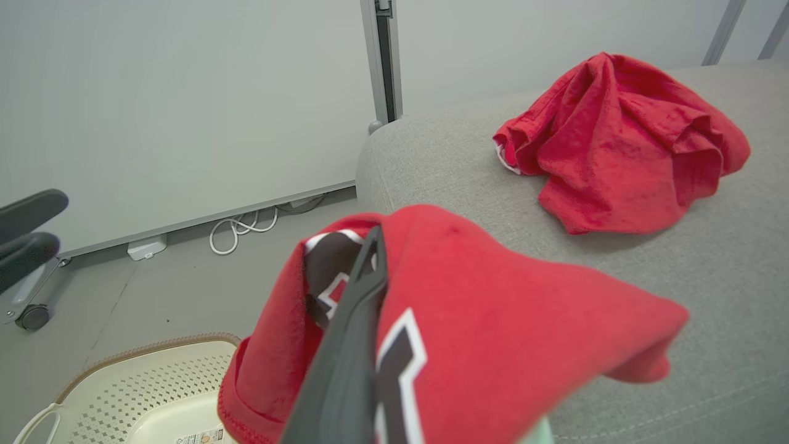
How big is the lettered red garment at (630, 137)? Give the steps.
Actual span ~ 14.4 cm
Opposite edges: (550, 212), (686, 87)
Span in the image = sqrt((686 - 550)**2 + (212 - 87)**2) = 185 px
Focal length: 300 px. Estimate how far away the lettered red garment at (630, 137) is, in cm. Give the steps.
Depth = focal length * actual span / span in the image = 300 * 14.4 / 185 = 23.4 cm
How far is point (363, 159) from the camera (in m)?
0.498
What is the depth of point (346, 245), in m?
0.095
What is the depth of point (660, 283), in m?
0.217
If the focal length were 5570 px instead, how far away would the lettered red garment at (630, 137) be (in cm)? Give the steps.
Depth = focal length * actual span / span in the image = 5570 * 14.4 / 185 = 433.6 cm
